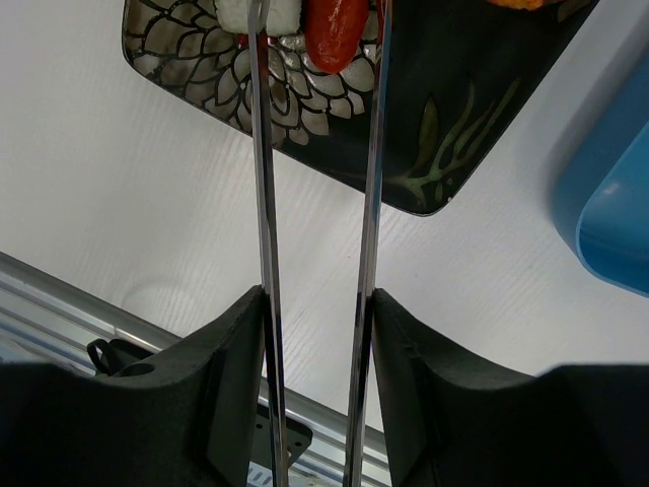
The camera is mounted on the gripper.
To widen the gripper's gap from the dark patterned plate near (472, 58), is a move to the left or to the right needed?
left
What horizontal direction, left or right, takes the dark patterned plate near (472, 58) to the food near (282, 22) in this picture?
left
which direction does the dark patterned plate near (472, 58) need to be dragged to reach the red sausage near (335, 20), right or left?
left
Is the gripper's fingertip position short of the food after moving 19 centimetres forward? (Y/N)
N
